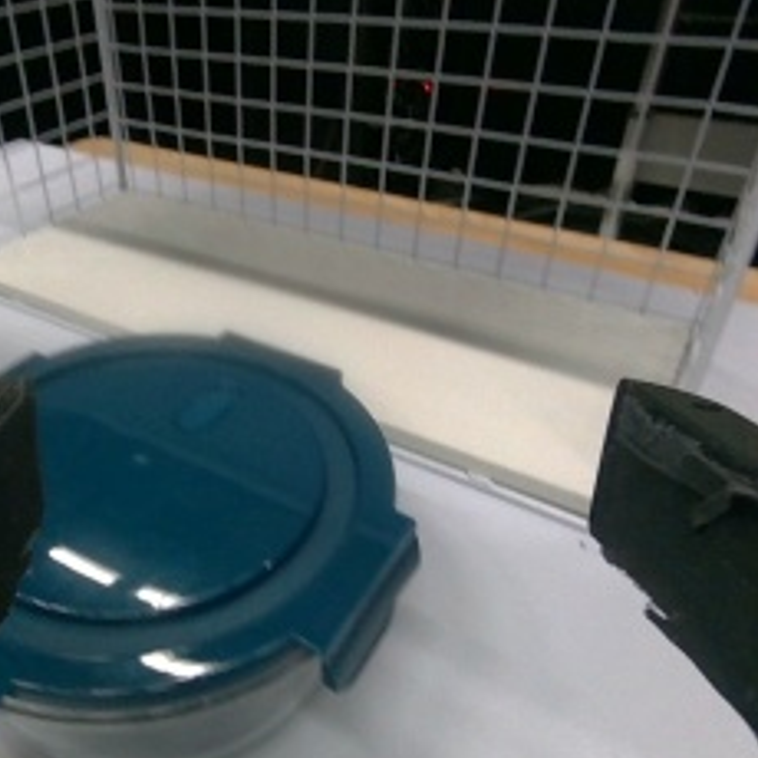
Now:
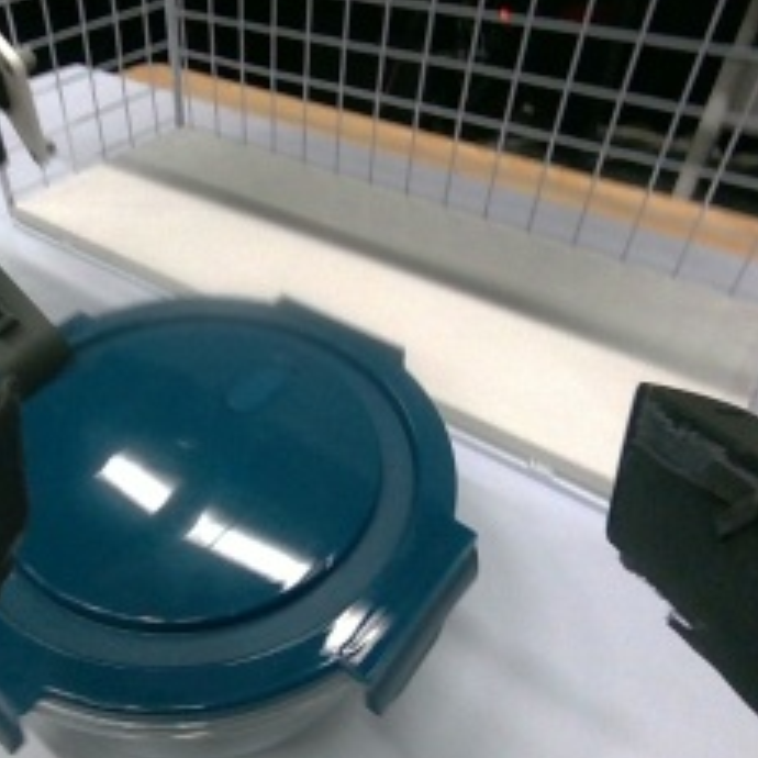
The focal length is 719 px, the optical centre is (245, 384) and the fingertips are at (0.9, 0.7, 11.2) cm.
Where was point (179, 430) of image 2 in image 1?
[134, 447]
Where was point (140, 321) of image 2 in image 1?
[92, 358]
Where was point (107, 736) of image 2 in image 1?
[69, 734]
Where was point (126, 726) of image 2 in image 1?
[97, 716]
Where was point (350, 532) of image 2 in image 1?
[299, 527]
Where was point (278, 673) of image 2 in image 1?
[241, 652]
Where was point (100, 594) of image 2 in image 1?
[63, 594]
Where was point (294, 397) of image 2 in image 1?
[241, 415]
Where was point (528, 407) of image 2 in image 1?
[464, 421]
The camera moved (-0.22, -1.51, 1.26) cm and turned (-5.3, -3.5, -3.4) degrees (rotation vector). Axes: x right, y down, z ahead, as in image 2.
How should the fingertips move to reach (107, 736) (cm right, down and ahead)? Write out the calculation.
Match in image 1: (69, 734)
Lens distortion: small
Corrected for the turn = (69, 734) rotated by (5.3, 3.5, 3.4) degrees = (103, 642)
Parallax in y = 642 - 736 = -94 px
Pixels from centre = 642 - 384 = 258 px
Depth = (focal length · move down - pixels from centre · move ahead) / parallax = (719 · (-1.51) - 258 · 1.26) / (-94) = (-1085.69 - 325.08) / (-94) = -1410.77 / (-94) = 15.0 cm
Right of the camera = (x - centre x) · depth / focal length = (107 - 245) · 15.0 / 719 = -2.9 cm
Down from the camera = (y - centre y) · depth / focal length = (736 - 384) · 15.0 / 719 = 7.3 cm
Offset = (right, down, depth) - fingertips = (-2.9, 7.3, 15.0) - (0.9, 0.7, 11.2) = (-3.8, 6.6, 3.8) cm
Would the fingertips close on that exact spot? no
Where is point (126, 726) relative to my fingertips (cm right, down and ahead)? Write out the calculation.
Match in image 1: (97, 716)
Lens distortion: small
Corrected for the turn = (97, 716) rotated by (5.3, 3.5, 3.4) degrees = (130, 628)
Parallax in y = 628 - 726 = -98 px
Pixels from centre = 628 - 384 = 244 px
Depth = (focal length · move down - pixels from centre · move ahead) / parallax = (719 · (-1.51) - 244 · 1.26) / (-98) = (-1085.69 - 307.44) / (-98) = -1393.13 / (-98) = 14.2 cm
Right of the camera = (x - centre x) · depth / focal length = (126 - 245) · 14.2 / 719 = -2.4 cm
Down from the camera = (y - centre y) · depth / focal length = (726 - 384) · 14.2 / 719 = 6.8 cm
Offset = (right, down, depth) - fingertips = (-2.4, 6.8, 14.2) - (0.9, 0.7, 11.2) = (-3.3, 6.1, 3.0) cm
Would the fingertips close on that exact spot? no
